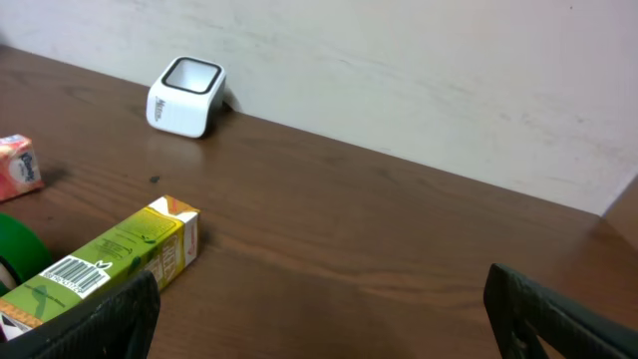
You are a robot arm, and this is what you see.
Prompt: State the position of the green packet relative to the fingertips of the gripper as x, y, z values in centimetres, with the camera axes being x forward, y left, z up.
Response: [13.6, 11.9, -1.2]

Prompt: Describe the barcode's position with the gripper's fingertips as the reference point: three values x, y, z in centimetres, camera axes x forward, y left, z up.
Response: [10.1, 14.8, -2.4]

